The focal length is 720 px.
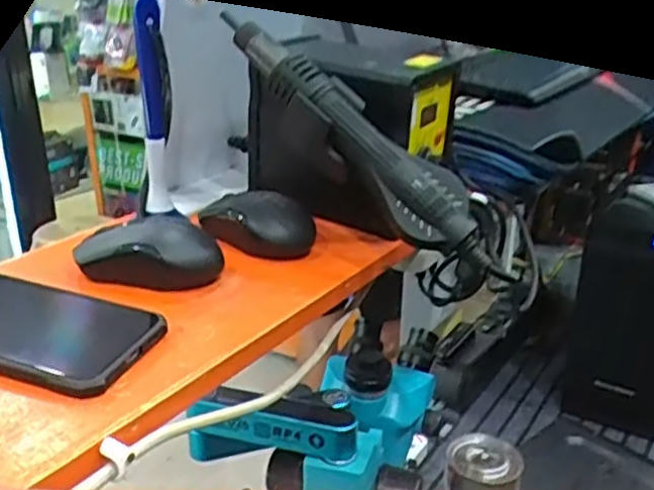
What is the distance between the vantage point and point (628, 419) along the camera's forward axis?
1.165 meters

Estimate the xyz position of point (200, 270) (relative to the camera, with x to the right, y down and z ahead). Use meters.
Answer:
(-0.088, 0.018, 0.501)

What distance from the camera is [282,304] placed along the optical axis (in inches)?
19.38

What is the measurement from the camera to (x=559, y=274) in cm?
165.1

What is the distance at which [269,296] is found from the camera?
0.504 metres

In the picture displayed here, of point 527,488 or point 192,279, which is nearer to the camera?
point 192,279

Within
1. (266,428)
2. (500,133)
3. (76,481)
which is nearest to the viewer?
(76,481)

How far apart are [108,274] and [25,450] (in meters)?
0.183

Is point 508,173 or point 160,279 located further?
point 508,173

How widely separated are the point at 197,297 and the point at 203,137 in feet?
0.916

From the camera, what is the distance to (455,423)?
47.34 inches

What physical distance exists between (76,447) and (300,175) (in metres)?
0.314

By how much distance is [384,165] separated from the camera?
53.7 cm

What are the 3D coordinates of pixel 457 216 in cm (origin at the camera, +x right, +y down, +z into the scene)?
(9.5, -2.0, 51.9)

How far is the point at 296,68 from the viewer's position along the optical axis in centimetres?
55.5

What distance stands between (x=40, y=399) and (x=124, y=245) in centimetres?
16.1

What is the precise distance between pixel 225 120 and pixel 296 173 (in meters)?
0.163

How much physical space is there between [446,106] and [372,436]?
1.051ft

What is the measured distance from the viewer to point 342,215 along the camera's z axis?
0.603 metres

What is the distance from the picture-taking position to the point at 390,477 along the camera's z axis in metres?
0.691

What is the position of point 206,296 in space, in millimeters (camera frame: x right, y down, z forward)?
(-83, 35, 492)

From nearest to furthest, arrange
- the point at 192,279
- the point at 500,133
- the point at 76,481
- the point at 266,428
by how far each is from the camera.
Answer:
the point at 76,481 < the point at 192,279 < the point at 266,428 < the point at 500,133
